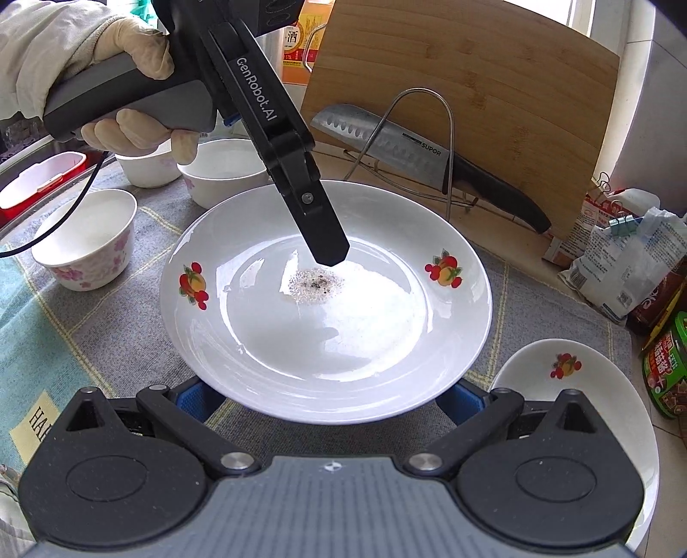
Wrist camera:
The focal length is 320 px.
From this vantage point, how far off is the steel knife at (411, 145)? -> around 31.1 cm
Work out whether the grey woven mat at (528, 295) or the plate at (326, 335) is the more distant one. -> the grey woven mat
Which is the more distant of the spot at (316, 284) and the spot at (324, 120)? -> the spot at (324, 120)
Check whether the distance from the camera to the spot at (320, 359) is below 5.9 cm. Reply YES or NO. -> NO
